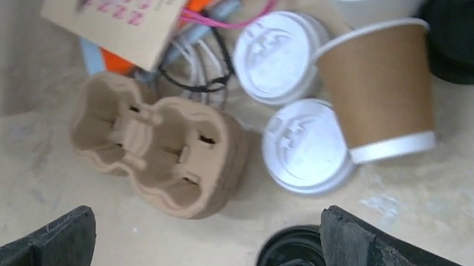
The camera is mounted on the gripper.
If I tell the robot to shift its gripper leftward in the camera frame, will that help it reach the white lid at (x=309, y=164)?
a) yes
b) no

b

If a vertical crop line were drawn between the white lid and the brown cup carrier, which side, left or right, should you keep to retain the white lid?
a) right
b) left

a

